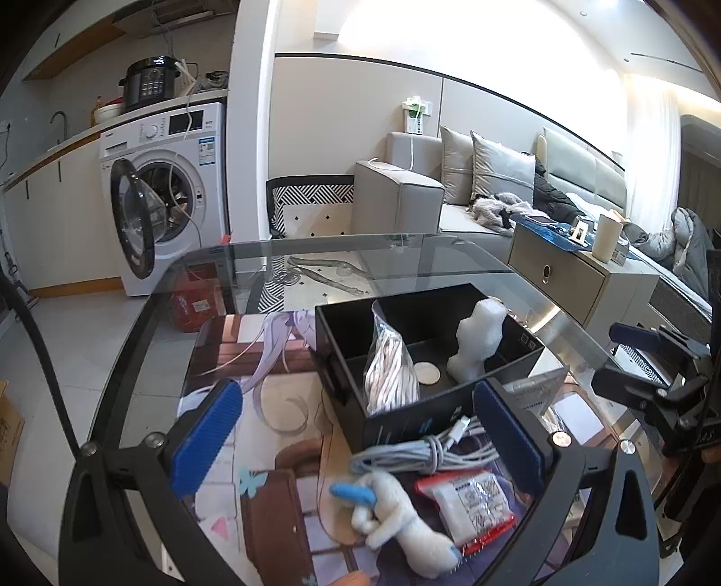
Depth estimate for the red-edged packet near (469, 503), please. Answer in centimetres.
13.9 centimetres
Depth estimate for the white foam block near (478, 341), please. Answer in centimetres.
22.6 centimetres
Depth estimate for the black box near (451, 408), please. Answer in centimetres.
17.5 centimetres
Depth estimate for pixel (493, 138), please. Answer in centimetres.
155.1 centimetres
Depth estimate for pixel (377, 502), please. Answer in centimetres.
14.1 centimetres
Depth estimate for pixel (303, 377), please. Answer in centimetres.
26.2 centimetres
